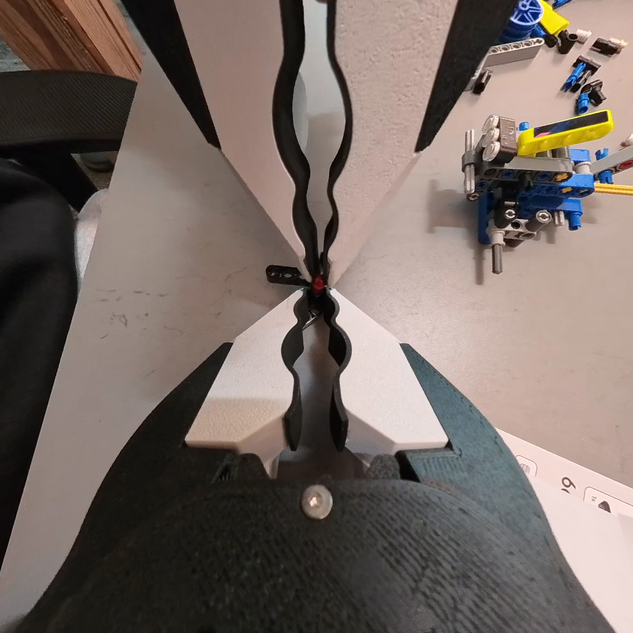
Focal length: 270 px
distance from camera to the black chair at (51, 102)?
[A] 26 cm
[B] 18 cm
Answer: A
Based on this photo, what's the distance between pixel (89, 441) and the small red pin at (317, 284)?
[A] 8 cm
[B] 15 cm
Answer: B
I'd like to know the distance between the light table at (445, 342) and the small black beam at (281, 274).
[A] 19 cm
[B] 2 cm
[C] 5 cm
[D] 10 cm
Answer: D
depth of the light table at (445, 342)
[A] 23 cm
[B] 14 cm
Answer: B
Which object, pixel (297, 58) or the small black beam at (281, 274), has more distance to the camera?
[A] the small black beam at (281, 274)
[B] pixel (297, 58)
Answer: A
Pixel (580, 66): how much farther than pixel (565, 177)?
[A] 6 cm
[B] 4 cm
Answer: A
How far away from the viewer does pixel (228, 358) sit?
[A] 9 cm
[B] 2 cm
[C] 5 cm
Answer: A
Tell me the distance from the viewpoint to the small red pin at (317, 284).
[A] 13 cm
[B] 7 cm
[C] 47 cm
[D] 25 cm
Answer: A
